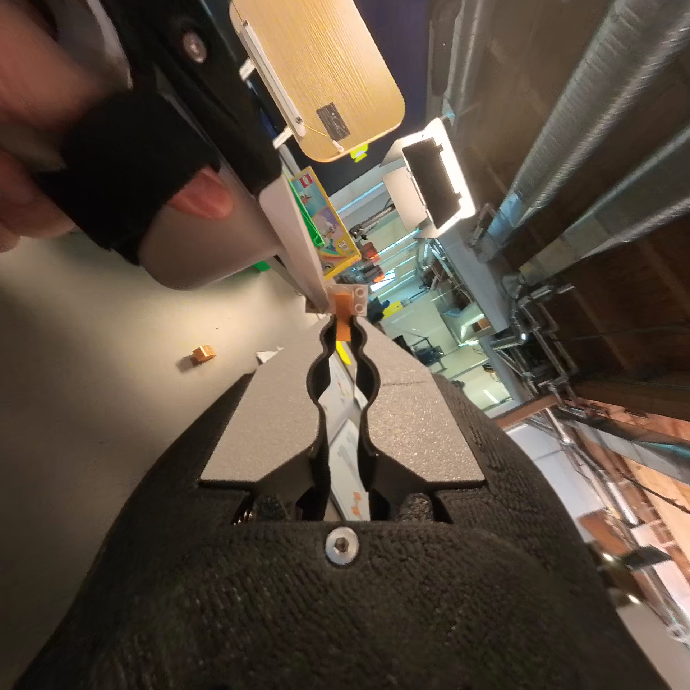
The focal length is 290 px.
the spot at pixel x=509, y=30 distance from lens: 2.6 m
line length the spot at pixel x=97, y=508 to the spot at pixel x=508, y=144: 4.5 m
greater camera distance (the spot at pixel x=501, y=59, the spot at pixel x=475, y=245): the spot at pixel x=475, y=245
the spot at pixel x=508, y=144 depth beyond the spot at pixel x=507, y=517: 3.3 m
line length the spot at pixel x=501, y=59 to the spot at pixel x=475, y=245: 2.5 m
nearest to cam (the spot at pixel x=392, y=567|the spot at pixel x=97, y=508): the spot at pixel x=392, y=567
d(the spot at pixel x=509, y=30, the spot at pixel x=507, y=517): 4.1 m
